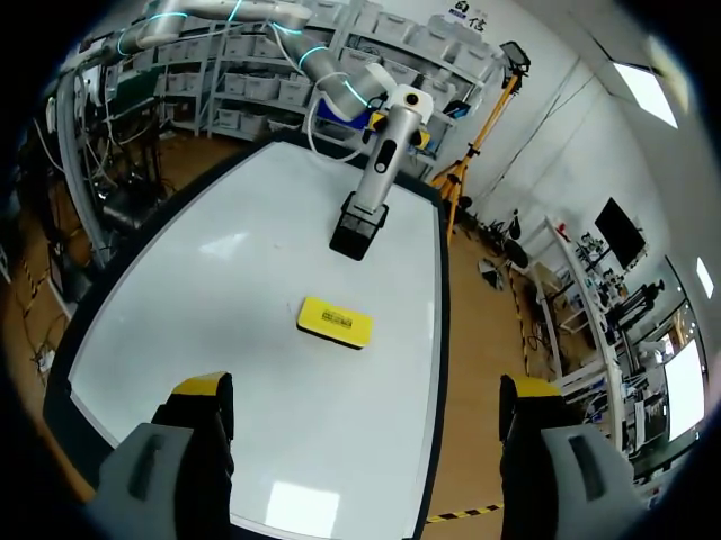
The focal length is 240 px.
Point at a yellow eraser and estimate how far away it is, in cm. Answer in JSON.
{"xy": [334, 323], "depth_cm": 34.0}
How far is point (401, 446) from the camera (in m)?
0.278
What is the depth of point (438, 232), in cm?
64.3
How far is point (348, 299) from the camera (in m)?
0.404
